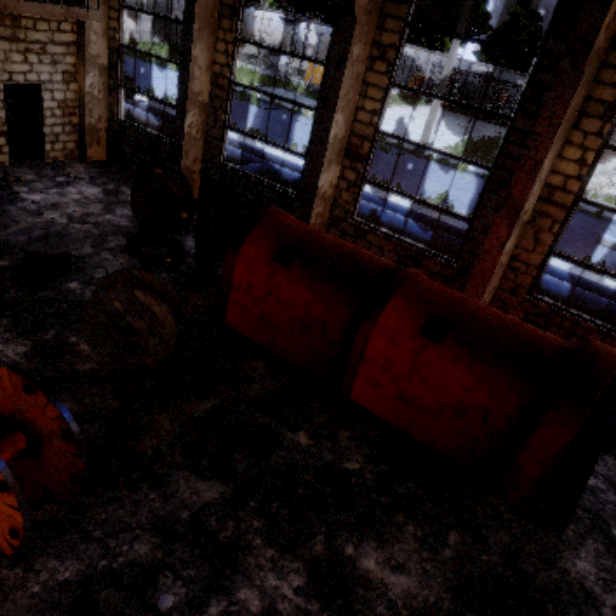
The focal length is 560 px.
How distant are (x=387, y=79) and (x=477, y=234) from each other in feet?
12.6

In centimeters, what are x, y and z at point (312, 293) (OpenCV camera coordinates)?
(4, -20, 975)

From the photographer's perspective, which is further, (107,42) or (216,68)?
(107,42)

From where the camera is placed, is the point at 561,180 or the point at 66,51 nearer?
the point at 561,180

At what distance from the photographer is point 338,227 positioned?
14.5 metres

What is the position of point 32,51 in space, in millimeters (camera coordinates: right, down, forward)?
(-7766, -7048, 16140)

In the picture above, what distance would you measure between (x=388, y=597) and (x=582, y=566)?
2976 millimetres

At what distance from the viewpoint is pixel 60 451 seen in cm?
588

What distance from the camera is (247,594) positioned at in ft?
20.0

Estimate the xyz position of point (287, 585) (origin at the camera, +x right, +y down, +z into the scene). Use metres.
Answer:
(-0.25, 3.40, 6.40)

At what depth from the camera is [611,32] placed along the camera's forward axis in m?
10.4

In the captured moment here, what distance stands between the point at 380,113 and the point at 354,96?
27.5 inches

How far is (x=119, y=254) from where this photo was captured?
12.9 meters

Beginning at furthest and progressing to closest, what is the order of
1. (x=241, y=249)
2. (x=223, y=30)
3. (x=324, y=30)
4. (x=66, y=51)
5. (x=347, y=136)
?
(x=324, y=30)
(x=66, y=51)
(x=223, y=30)
(x=347, y=136)
(x=241, y=249)

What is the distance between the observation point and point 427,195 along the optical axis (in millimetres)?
25419

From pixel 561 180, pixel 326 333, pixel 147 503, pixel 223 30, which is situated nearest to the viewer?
pixel 147 503

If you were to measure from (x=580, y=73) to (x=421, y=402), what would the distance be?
19.9 ft

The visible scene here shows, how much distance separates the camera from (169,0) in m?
51.3

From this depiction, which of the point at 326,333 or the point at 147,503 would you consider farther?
the point at 326,333

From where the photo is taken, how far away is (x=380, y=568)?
6.89 metres

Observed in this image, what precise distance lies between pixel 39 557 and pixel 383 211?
1397cm

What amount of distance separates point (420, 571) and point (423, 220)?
12.5 meters

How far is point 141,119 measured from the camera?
22113mm
